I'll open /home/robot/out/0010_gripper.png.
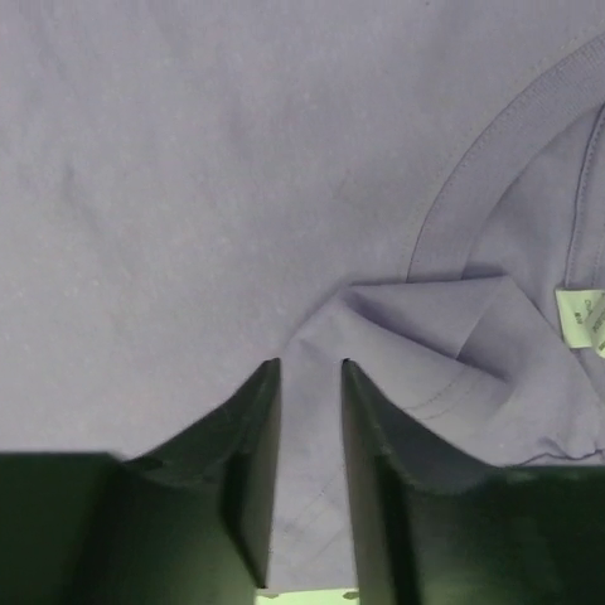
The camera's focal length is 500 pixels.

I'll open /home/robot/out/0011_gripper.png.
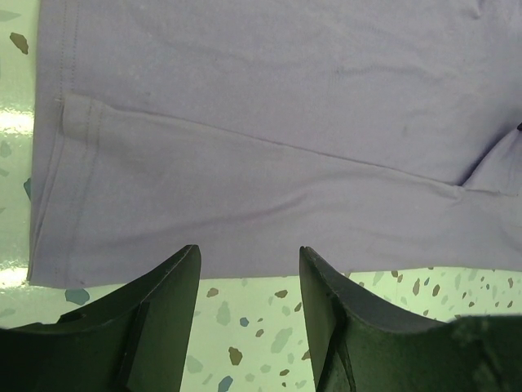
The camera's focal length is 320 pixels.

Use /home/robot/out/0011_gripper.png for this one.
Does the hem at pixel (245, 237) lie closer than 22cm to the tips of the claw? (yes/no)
Yes.

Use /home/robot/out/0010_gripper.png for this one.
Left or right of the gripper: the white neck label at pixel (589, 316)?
Going by the photo, right.

